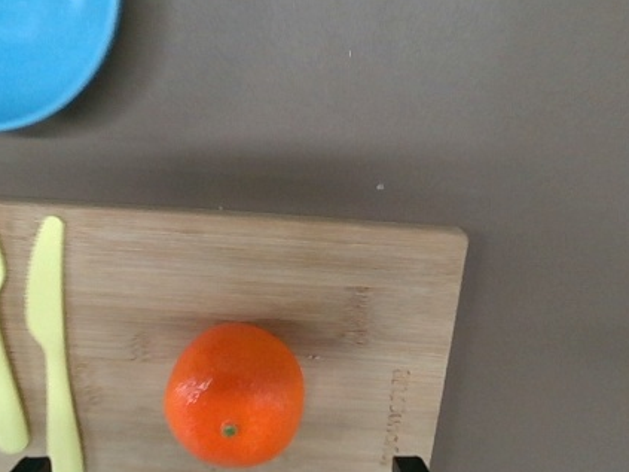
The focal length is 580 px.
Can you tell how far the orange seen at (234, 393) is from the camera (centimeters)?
~28.0 centimeters

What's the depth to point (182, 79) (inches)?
~11.9 inches

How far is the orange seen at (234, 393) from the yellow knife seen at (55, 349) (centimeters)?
~12.1 centimeters

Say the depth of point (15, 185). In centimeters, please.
~31.1 centimeters

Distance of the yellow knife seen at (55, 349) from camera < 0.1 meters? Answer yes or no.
no

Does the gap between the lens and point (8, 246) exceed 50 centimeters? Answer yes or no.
no

